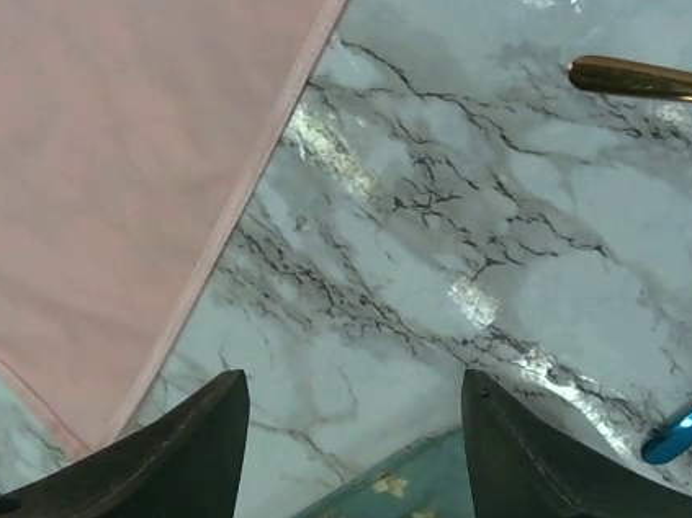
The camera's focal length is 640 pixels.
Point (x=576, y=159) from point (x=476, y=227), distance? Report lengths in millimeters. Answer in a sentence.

A straight line from point (x=576, y=159) to point (x=476, y=227) would be 43 millimeters long.

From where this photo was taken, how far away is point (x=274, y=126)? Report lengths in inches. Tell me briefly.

The distance between the lens and point (x=274, y=126) is 10.3 inches.

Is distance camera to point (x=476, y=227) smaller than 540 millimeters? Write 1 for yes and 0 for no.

1

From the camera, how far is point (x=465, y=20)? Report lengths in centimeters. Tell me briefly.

In camera coordinates, point (x=465, y=20) has a depth of 22.5 centimeters.

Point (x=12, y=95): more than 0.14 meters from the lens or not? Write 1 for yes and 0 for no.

1

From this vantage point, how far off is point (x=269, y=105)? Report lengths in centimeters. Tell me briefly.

Measured from the camera, point (x=269, y=105) is 25.9 centimeters away.

